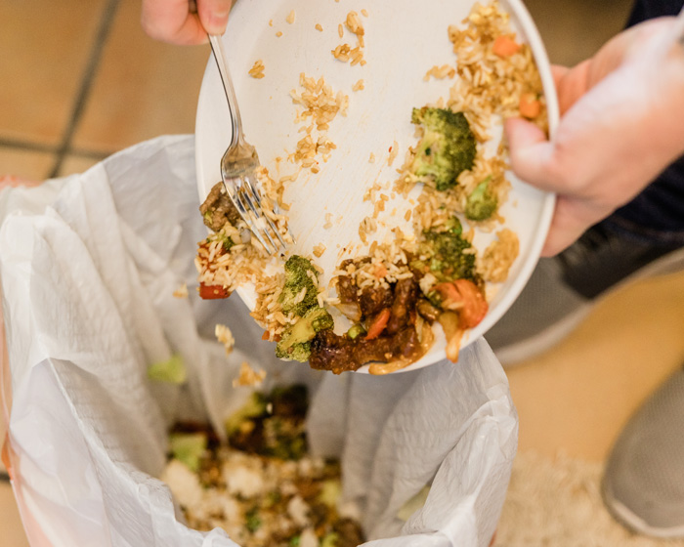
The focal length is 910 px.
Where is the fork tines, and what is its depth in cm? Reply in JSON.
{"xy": [254, 213], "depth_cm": 59.8}
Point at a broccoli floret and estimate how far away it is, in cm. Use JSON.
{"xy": [443, 147], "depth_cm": 55.8}
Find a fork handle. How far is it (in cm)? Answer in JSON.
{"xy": [227, 88], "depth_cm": 57.4}
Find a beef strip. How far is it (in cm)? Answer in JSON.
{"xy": [361, 350], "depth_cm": 58.1}
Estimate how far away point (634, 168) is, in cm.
54.6
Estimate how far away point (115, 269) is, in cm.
68.4
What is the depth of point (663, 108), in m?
0.522
